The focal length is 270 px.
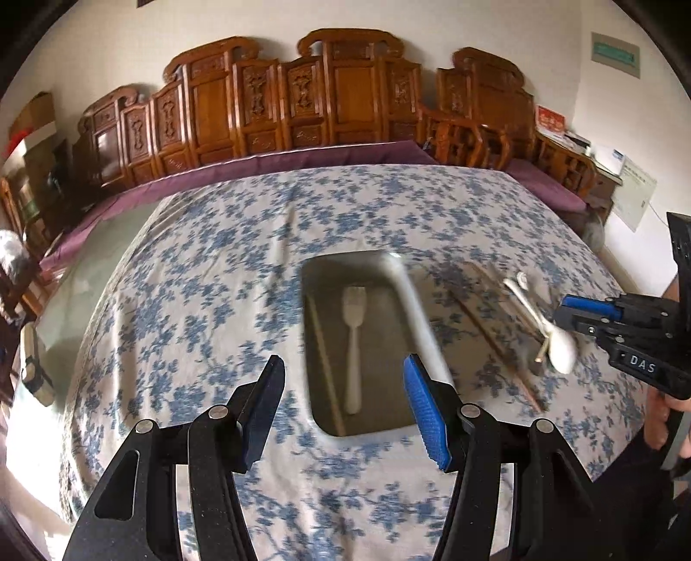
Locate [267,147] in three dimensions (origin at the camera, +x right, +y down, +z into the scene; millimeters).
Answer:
(-376, -711, 1115)

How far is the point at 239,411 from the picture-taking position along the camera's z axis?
0.078 metres

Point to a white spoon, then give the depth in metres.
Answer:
(559, 345), 0.257 metres

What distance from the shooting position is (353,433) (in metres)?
0.226

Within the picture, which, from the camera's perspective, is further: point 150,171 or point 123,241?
point 150,171

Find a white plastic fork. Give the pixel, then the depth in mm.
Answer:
(354, 336), 299 mm

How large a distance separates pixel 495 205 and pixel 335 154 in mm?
747

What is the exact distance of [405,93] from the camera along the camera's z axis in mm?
1029

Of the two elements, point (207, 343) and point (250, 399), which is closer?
point (250, 399)

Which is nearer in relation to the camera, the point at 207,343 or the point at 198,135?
the point at 207,343

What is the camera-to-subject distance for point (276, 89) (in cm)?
95.2

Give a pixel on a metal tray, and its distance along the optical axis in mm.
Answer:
(408, 302), 302 mm

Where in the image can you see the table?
(90, 267)

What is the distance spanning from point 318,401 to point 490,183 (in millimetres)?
712

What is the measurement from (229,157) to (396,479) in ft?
4.552

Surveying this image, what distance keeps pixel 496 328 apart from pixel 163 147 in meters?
1.552

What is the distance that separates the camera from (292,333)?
12.01 inches

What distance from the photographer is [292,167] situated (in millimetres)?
945

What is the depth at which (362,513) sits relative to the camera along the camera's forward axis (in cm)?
17.3

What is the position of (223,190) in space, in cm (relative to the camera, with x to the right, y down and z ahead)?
(-30.5, -26.1, 58.3)

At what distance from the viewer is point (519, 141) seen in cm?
117.1

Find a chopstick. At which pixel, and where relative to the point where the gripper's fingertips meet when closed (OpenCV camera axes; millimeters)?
(493, 343), offset (185, 27, 160)
